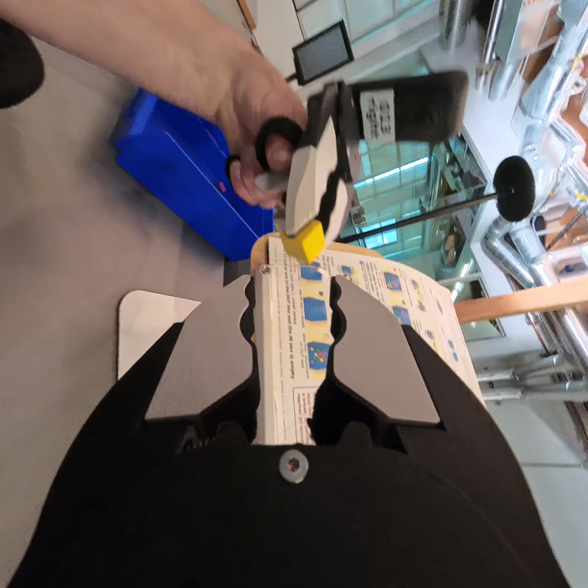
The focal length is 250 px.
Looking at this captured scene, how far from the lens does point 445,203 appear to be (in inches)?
174.83

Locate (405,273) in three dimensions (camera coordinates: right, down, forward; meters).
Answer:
(0.187, -0.033, 0.411)

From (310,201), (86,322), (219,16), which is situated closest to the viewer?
(310,201)

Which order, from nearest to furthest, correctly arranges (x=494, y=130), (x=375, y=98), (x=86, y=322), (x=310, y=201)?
(x=310, y=201) → (x=375, y=98) → (x=86, y=322) → (x=494, y=130)

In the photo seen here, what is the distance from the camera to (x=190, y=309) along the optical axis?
1.311ft

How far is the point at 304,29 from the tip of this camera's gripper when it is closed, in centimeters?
562.5

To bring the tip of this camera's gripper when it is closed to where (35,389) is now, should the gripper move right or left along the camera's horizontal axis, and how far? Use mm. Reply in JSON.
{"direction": "left", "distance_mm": 224}

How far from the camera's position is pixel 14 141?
24.1 cm

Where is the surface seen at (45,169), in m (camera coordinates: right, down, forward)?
(-0.262, -0.131, 0.260)

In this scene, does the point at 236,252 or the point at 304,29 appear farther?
the point at 304,29

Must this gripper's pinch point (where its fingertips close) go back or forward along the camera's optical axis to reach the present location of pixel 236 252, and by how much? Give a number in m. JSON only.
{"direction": "forward", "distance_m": 0.372}

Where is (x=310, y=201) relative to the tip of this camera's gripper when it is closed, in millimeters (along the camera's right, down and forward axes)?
(11, -49, 8)

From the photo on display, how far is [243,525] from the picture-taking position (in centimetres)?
4.2

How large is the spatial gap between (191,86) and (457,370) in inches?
19.75

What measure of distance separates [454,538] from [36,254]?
0.34m

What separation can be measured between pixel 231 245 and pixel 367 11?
5.47 m

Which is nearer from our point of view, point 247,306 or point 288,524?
point 288,524

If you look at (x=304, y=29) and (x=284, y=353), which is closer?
(x=284, y=353)

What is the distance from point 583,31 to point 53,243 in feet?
11.73

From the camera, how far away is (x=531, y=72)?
9.540 feet

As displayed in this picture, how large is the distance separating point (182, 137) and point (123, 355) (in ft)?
1.43

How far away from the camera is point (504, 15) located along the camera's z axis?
8.211 ft

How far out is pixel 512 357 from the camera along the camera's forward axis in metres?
3.50

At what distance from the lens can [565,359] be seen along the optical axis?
7.760 ft

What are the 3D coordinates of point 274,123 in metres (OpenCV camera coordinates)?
(-0.014, -0.120, 0.174)

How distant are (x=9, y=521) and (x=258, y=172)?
333 millimetres

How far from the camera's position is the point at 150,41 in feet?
0.66
